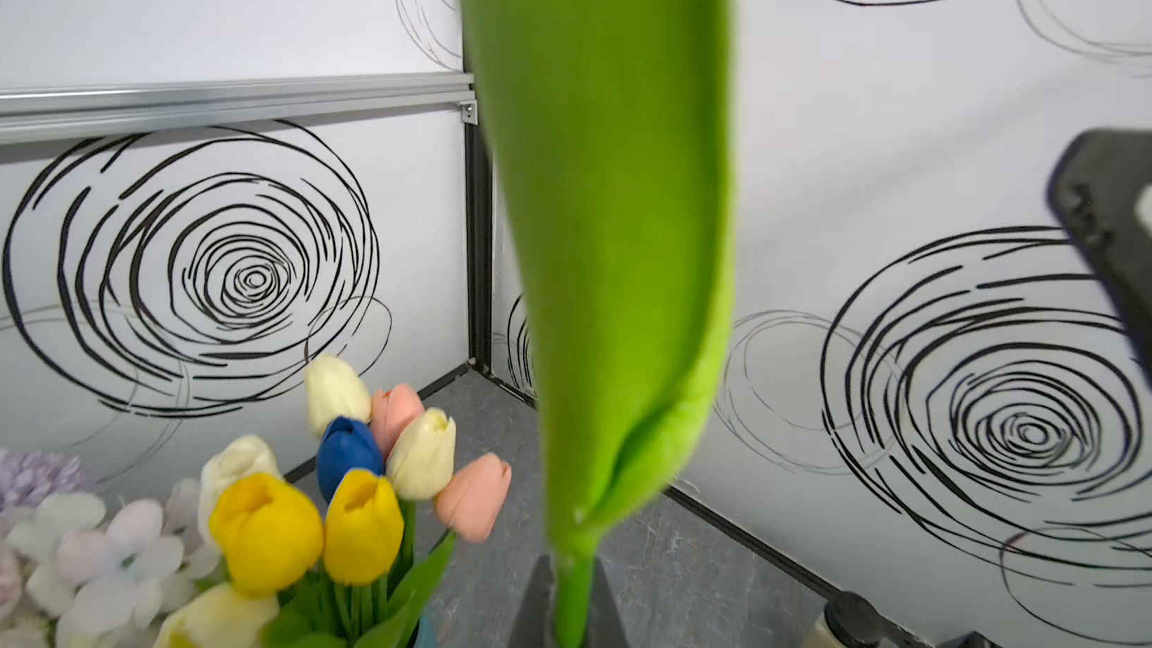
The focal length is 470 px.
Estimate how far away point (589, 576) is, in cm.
8.1
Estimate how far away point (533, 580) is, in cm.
8.4
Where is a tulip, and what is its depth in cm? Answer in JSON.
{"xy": [267, 520], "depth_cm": 17.1}
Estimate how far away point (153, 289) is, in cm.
44.7
